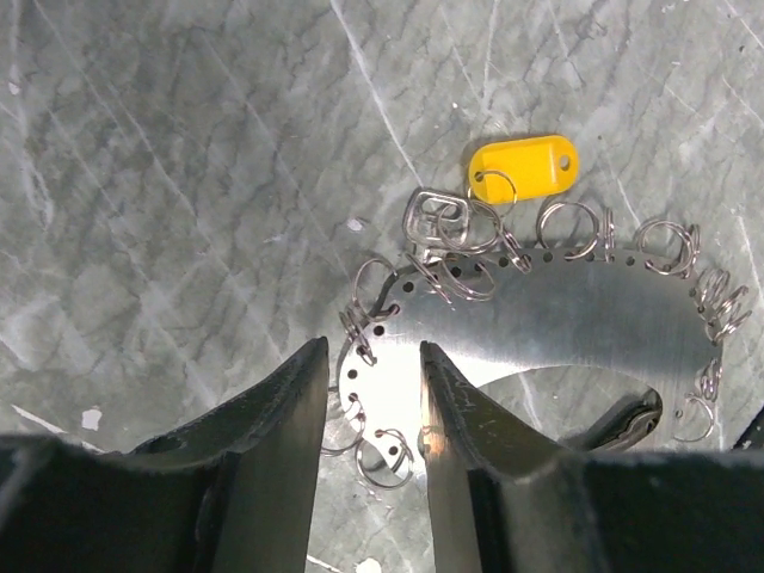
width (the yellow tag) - 22 millimeters.
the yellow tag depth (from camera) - 192 millimeters.
